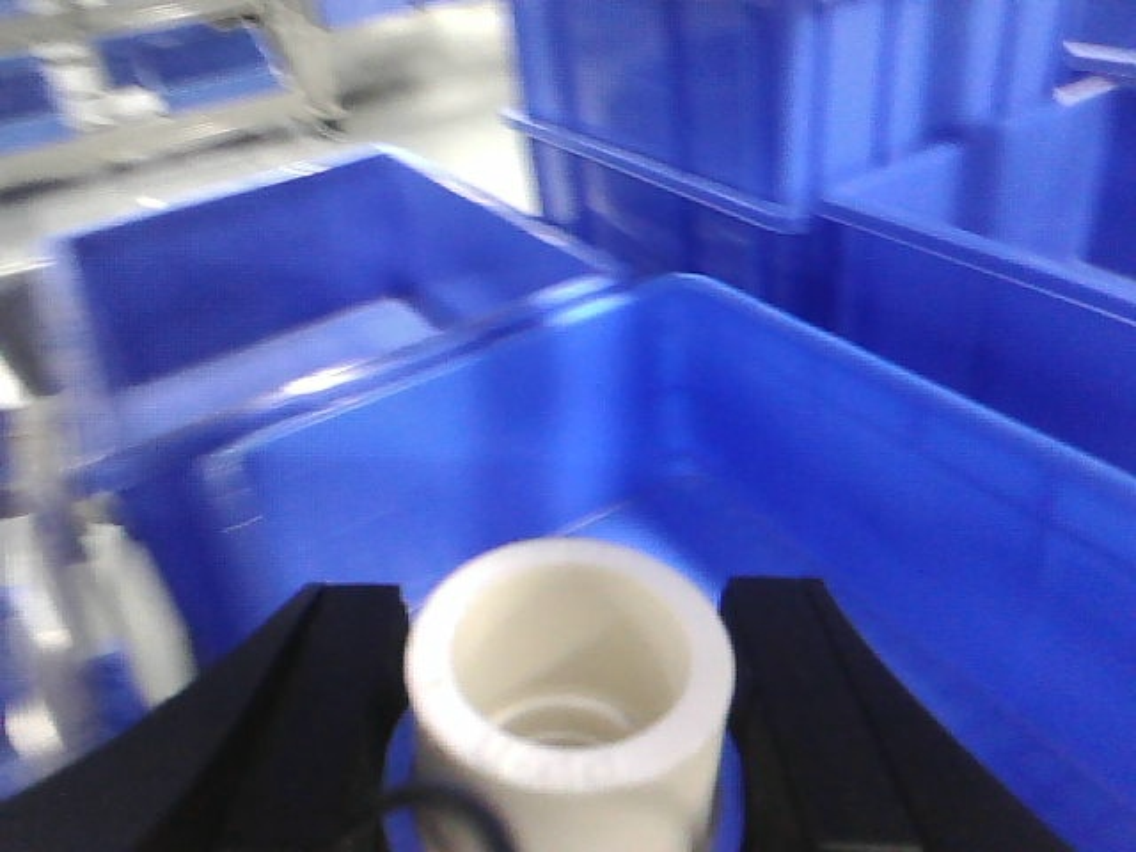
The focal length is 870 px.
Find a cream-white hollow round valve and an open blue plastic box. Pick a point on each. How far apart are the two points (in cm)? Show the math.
Cream-white hollow round valve: at (572, 684), depth ≈ 12.0 cm
Open blue plastic box: at (890, 480), depth ≈ 46.8 cm
Difference across the image ≈ 18.0 cm
Depth difference = 46.8 - 12.0 = 34.8 cm
Total distance = sqrt(difference across the image^2 + depth difference^2) = sqrt(18.0^2 + 34.8^2) = 39.2 cm
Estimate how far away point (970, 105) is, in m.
0.687
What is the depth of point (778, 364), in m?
0.523
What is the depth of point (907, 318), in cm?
62.1
